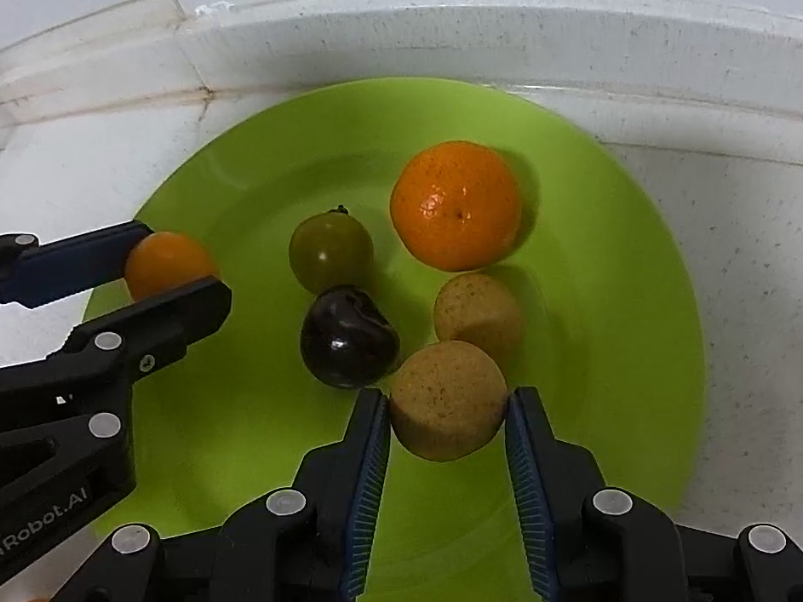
Camera depth of the tan round fruit at 446,389 relative to the green fruit at 333,247: closer.
Looking at the image, the tan round fruit at 446,389 is positioned relative to the green fruit at 333,247 in this vertical direction: down.
